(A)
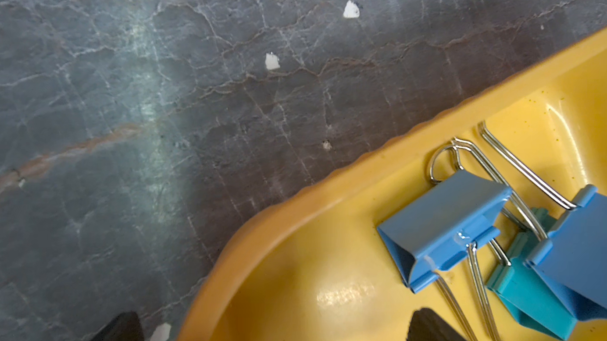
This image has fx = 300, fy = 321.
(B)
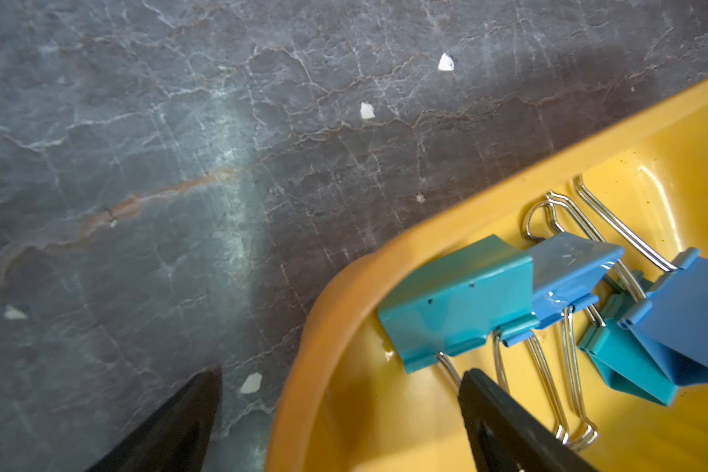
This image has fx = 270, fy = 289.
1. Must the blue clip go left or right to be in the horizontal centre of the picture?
left
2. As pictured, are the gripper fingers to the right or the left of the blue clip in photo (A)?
left
